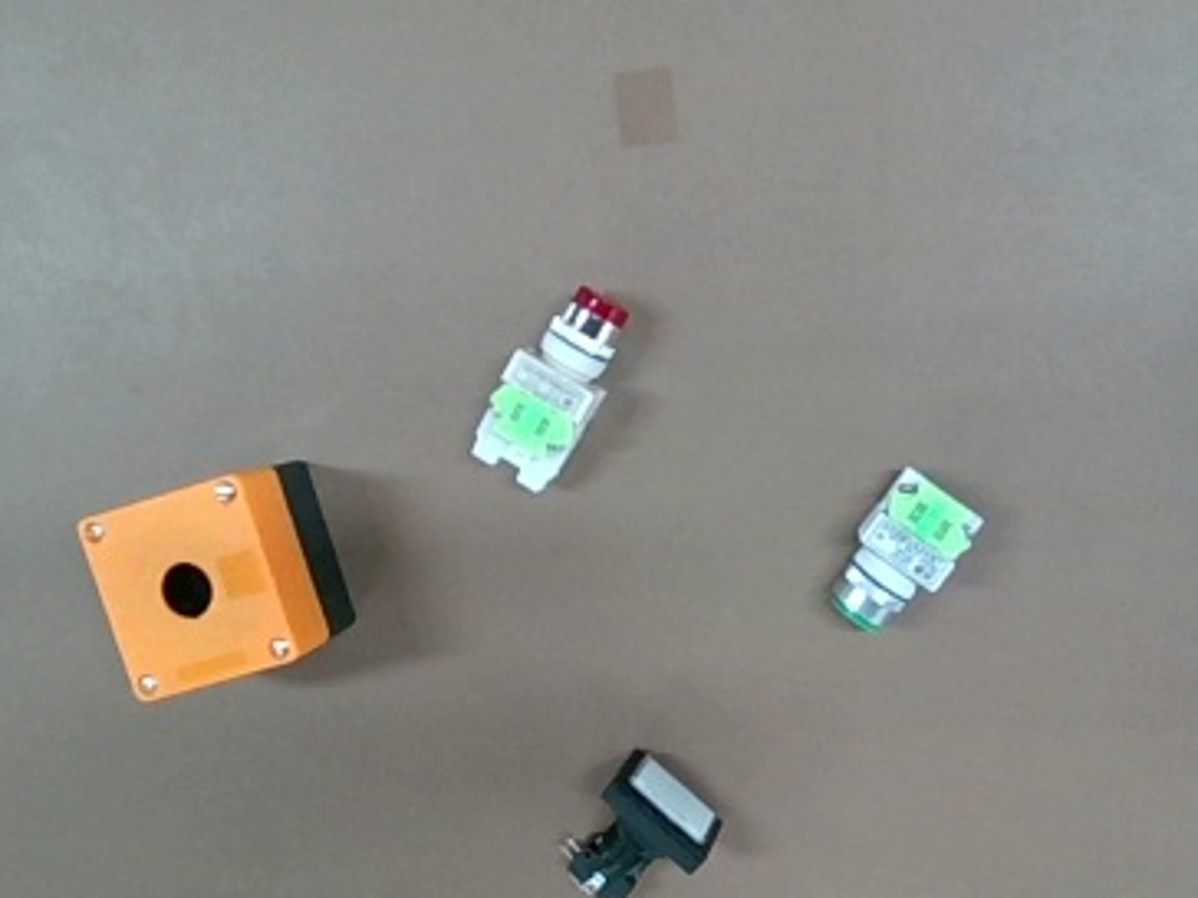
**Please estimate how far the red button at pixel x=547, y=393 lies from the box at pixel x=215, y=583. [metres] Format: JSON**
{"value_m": 0.149}

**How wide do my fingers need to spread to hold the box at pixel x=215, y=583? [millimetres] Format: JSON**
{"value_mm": 86}

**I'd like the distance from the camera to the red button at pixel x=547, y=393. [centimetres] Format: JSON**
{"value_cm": 51.0}

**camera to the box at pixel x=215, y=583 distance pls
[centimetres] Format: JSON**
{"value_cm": 49.4}

